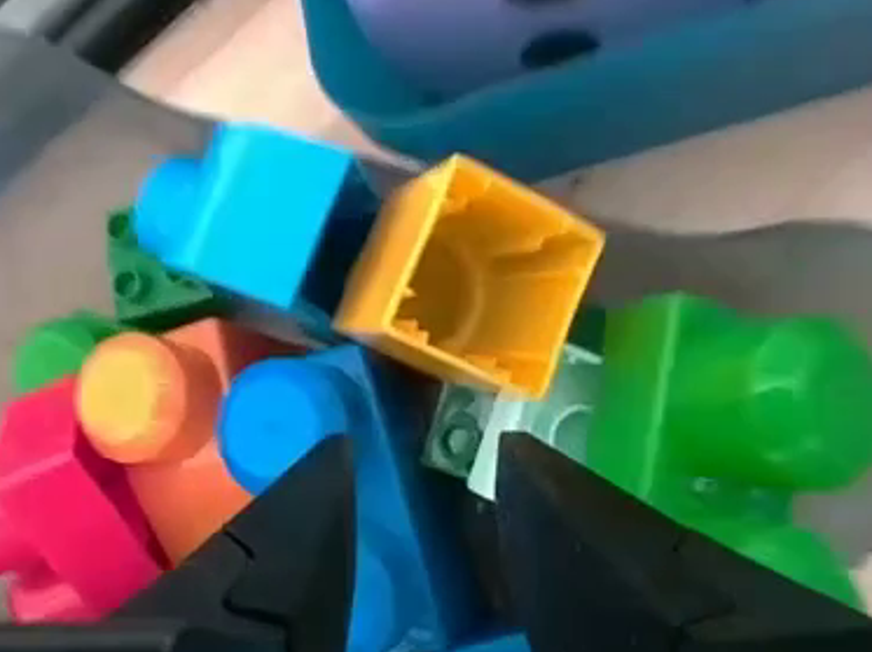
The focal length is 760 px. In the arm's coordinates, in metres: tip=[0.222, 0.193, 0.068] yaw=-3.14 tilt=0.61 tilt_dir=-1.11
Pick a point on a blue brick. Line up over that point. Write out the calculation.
Blue brick: at (379, 510)
Where the gripper would land: (455, 461)
Offset right in the picture ≈ -0.012 m
Offset up in the picture ≈ -0.009 m
Picture right, in the arm's axes = (cos(yaw), sin(yaw)) = (cos(-3.14), sin(-3.14)) = (-1.000, -0.002)
Picture up, in the arm's axes = (-sin(yaw), cos(yaw)) = (0.002, -1.000)
Move = offset right × picture right + offset up × picture up = -0.012 × (-1.000, -0.002) + (-0.009) × (0.002, -1.000) = (0.012, 0.009) m
Goal = tip + move = (0.222, 0.193) + (0.012, 0.009) = (0.234, 0.202) m
Distance to move = √(0.012² + 0.009²) = 0.015 m
Already lined up (within 0.02 m)? 0.015 < 0.02, so yes
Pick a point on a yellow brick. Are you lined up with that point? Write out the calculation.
Yellow brick: at (473, 276)
Where the gripper would land: (455, 461)
Offset right in the picture ≈ 0.004 m
Offset up in the picture ≈ 0.035 m
Picture right, in the arm's axes = (cos(yaw), sin(yaw)) = (cos(-3.14), sin(-3.14)) = (-1.000, -0.002)
Picture up, in the arm's axes = (-sin(yaw), cos(yaw)) = (0.002, -1.000)
Move = offset right × picture right + offset up × picture up = 0.004 × (-1.000, -0.002) + 0.035 × (0.002, -1.000) = (-0.004, -0.035) m
Goal = tip + move = (0.222, 0.193) + (-0.004, -0.035) = (0.218, 0.158) m
Distance to move = √((-0.004)² + (-0.035)²) = 0.035 m
Lined up (within 0.02 m)? 0.035 ≥ 0.02, so no
